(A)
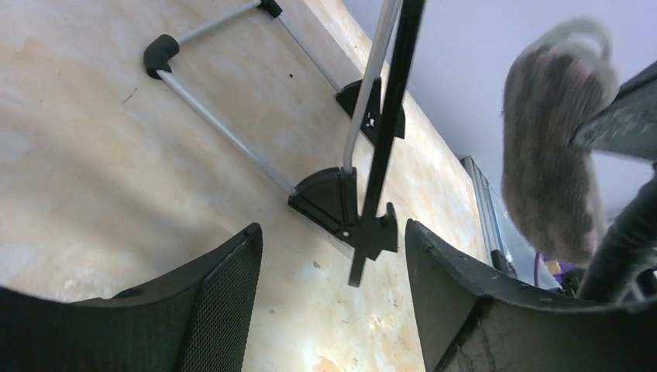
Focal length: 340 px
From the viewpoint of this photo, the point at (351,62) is 14.9 inches away.
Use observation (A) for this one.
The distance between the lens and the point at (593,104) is 6.7 inches.
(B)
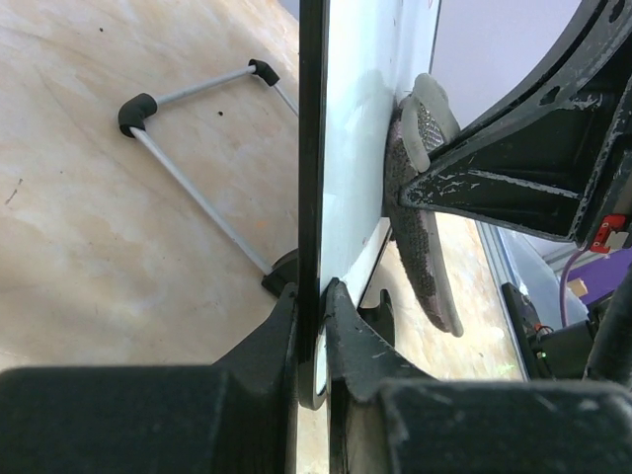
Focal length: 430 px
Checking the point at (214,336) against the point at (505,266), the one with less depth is the point at (214,336).
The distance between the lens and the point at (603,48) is 5.9 inches.
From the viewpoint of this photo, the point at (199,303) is 7.0 inches away.
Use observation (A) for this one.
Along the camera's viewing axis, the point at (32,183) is 4.3 inches out.
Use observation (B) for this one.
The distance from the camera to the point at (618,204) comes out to 6.6 inches.
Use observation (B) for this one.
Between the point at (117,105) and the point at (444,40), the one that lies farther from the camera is the point at (444,40).
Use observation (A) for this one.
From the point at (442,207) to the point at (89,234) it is 14.7 inches.
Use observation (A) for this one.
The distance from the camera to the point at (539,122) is 7.5 inches.
